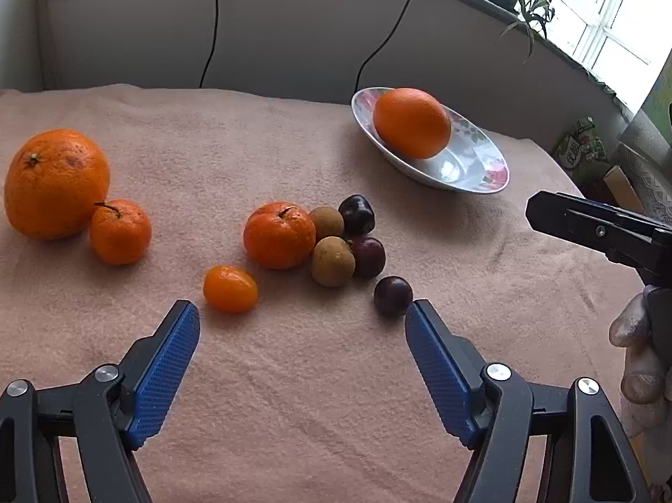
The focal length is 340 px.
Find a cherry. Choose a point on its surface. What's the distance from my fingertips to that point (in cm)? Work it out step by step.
Where the fingertips would meet: at (301, 302), depth ≈ 13.1 cm
Cherry: at (392, 296), depth ≈ 18.3 cm
Forward = object depth - fingertip depth = 18.3 - 13.1 = 5.2 cm
Right of the fingertips ≈ 5.1 cm
Down from the fingertips ≈ 1.2 cm
Total distance = √(forward² + right² + down²) = √(5.2² + 5.1² + 1.2²) = 7.4 cm
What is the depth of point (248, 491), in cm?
10.6
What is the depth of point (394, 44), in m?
0.470
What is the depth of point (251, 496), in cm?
10.5
